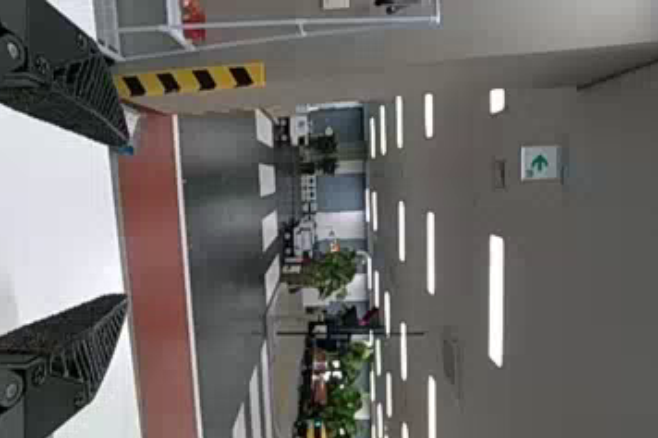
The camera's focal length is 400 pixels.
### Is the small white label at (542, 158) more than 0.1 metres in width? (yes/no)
Yes

